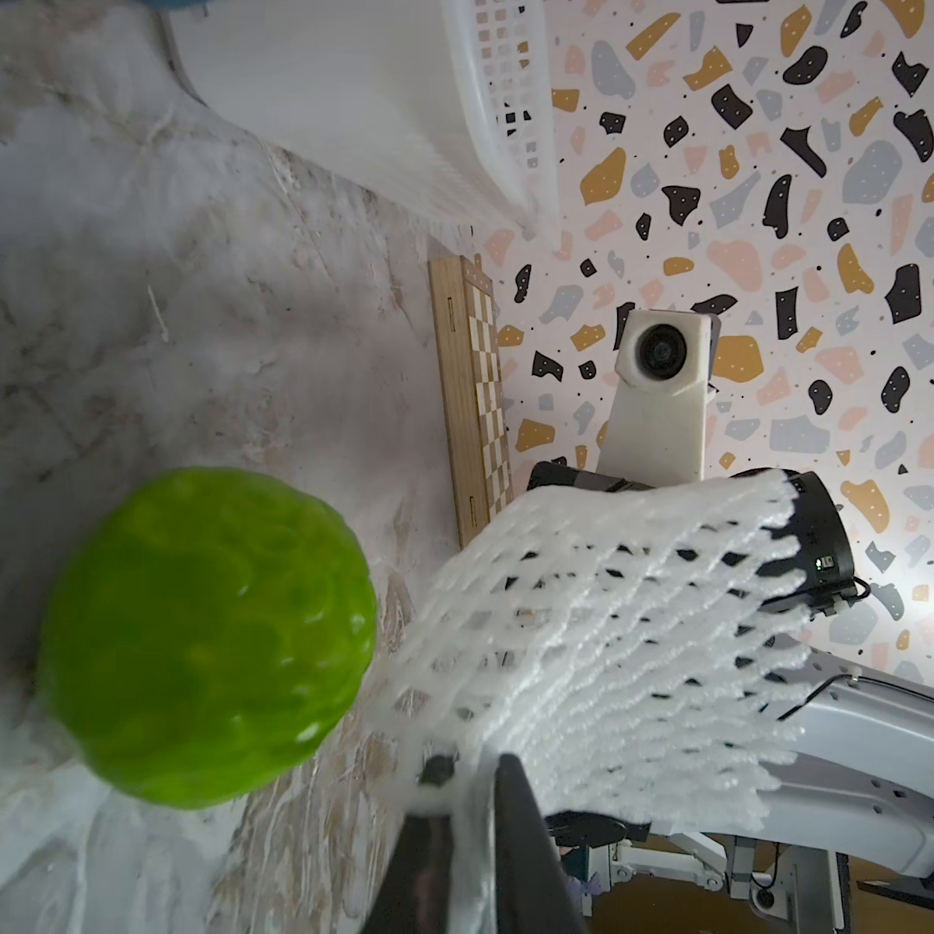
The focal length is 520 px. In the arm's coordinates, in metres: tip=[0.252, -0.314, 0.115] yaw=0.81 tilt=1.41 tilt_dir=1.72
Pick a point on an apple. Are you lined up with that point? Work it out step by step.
Apple: pixel (201, 638)
Where the gripper would land if lowered vertically: (229, 778)
Gap right in the picture: about -0.016 m
Gap up in the picture: about 0.024 m
Picture right, in the arm's axes = (cos(yaw), sin(yaw)) = (cos(0.81), sin(0.81)) = (0.689, 0.724)
Picture up, in the arm's axes = (-sin(yaw), cos(yaw)) = (-0.724, 0.689)
Move = gap right * picture right + gap up * picture up = -0.016 * (0.689, 0.724) + 0.024 * (-0.724, 0.689) = (-0.028, 0.005) m
New position = tip + move = (0.252, -0.314) + (-0.028, 0.005) = (0.224, -0.309) m
Distance to move = sqrt((-0.028)^2 + 0.005^2) = 0.028 m
Lined up (within 0.02 m)? 0.028 >= 0.02, so no
